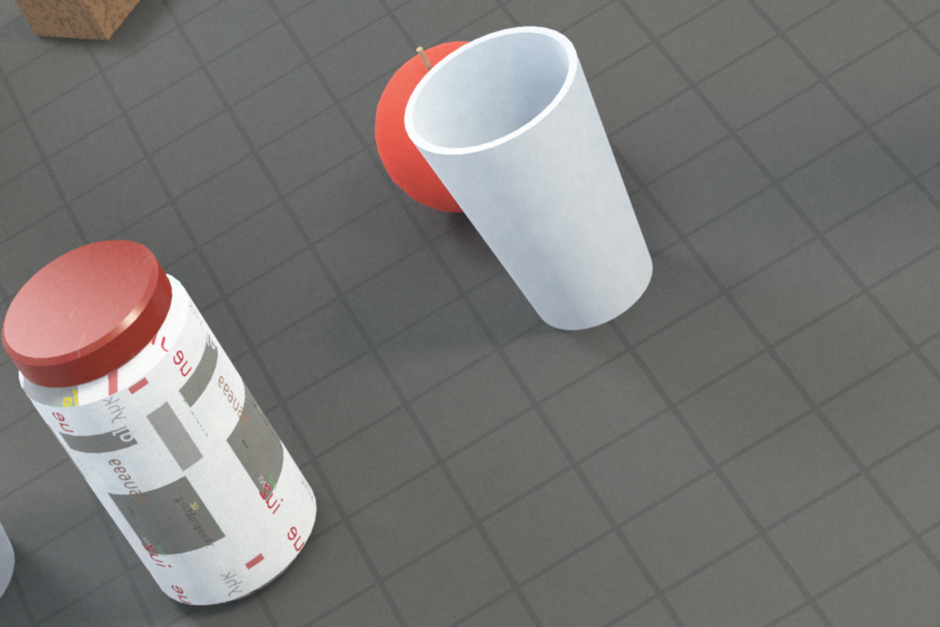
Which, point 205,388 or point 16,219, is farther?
point 16,219

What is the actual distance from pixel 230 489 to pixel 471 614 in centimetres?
9.9

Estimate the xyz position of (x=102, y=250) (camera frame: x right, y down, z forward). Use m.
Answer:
(-0.131, -0.022, 1.227)

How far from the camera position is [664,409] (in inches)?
49.26

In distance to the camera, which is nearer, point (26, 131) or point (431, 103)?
point (431, 103)

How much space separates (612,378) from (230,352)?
0.183 meters

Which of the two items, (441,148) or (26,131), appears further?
(26,131)

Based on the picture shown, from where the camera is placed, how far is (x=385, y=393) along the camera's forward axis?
1.323 metres

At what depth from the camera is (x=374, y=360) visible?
1.341 m

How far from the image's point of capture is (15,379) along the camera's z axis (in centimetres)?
142.9

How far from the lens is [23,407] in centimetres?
141.3

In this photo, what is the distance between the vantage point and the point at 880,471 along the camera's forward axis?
1.183 m

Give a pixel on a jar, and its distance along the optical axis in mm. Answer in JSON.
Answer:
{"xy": [158, 422], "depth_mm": 1210}

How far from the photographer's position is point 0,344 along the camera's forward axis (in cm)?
145.1

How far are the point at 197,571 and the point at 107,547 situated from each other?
8.1 centimetres

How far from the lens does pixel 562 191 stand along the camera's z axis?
49.37 inches

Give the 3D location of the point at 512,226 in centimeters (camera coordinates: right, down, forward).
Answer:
(1.6, -3.2, 126.3)
